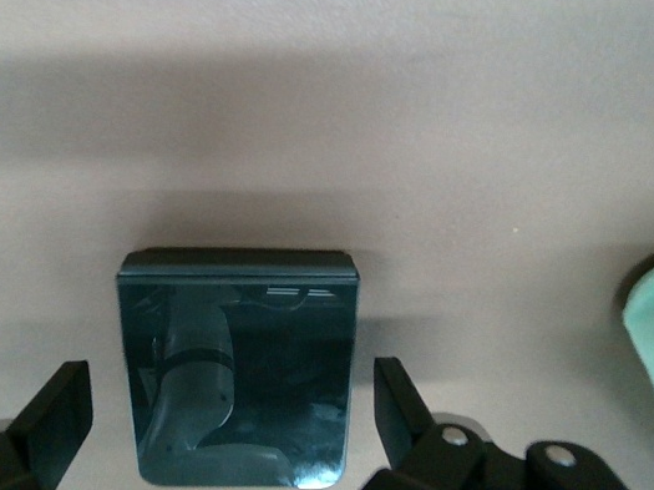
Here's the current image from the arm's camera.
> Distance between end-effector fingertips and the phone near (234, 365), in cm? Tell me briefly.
From the fingertips, the distance to the phone near (234, 365) comes to 1.8 cm.
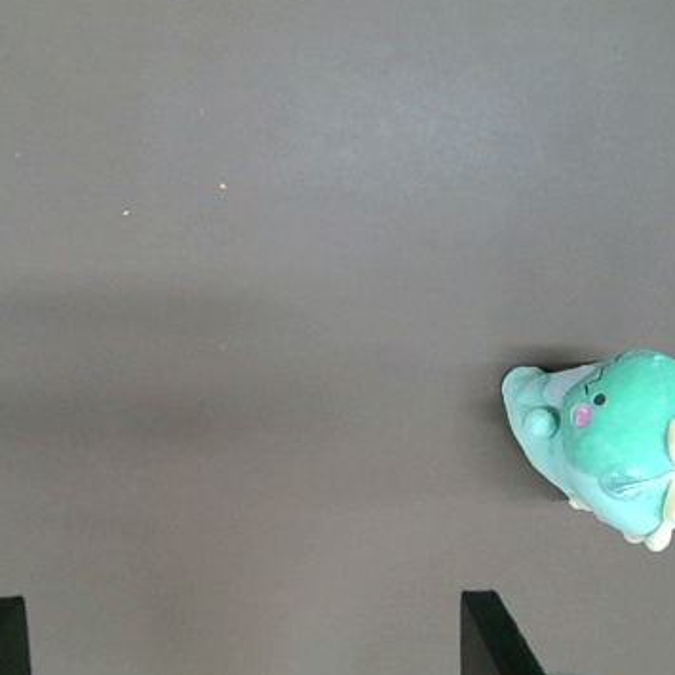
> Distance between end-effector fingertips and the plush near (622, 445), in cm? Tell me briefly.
From the fingertips, the distance to the plush near (622, 445) comes to 37.9 cm.
